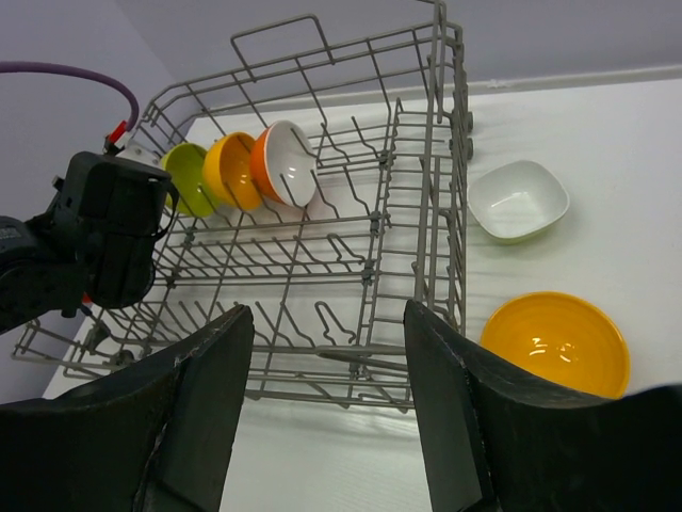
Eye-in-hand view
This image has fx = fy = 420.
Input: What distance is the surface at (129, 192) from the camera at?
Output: ~12.5 inches
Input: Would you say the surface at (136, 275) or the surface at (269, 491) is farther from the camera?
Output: the surface at (269, 491)
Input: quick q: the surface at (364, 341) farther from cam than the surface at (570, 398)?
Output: yes
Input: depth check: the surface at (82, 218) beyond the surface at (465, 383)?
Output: yes
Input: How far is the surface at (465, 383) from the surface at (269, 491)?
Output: ~17.4 inches
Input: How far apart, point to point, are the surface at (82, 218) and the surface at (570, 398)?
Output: ~12.9 inches
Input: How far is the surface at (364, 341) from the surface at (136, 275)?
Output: ~9.8 inches
